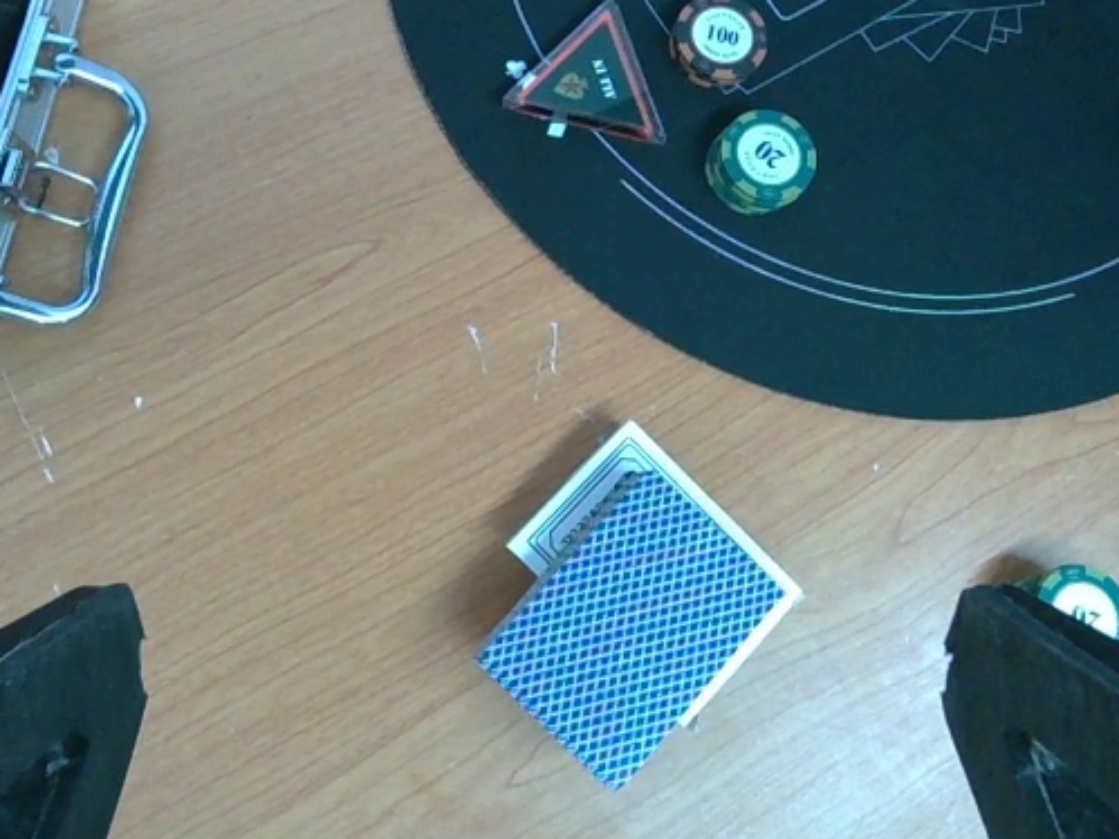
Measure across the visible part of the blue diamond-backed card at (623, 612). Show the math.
Physical size ≈ 6.8 cm
Edge pixels: (561, 557), (714, 692)
Size in pixels = sqrt((714 - 561)^2 + (692 - 557)^2) = 204 px
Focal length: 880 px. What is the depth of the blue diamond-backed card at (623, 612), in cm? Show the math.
Distance from the camera = focal length * physical size / size in pixels = 880 * 6.8 / 204 = 29.3 cm
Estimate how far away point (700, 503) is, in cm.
31.8
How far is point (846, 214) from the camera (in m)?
0.373
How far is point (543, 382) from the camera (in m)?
0.346
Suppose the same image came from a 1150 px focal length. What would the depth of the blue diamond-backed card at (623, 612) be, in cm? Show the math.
Distance from the camera = focal length * physical size / size in pixels = 1150 * 6.8 / 204 = 38.3 cm
